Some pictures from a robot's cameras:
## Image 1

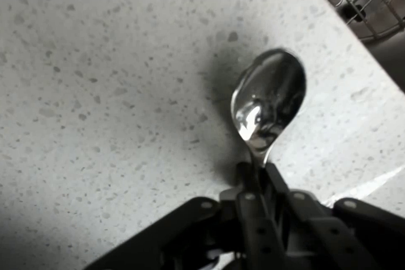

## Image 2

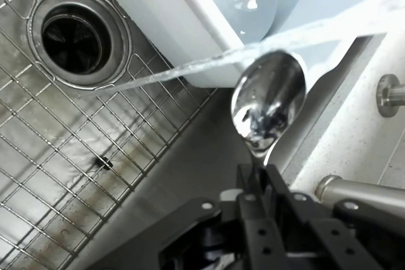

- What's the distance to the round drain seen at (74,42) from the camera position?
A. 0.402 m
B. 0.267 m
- A
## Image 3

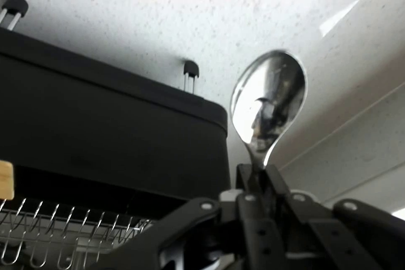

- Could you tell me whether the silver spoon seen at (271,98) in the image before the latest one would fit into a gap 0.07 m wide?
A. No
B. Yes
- B
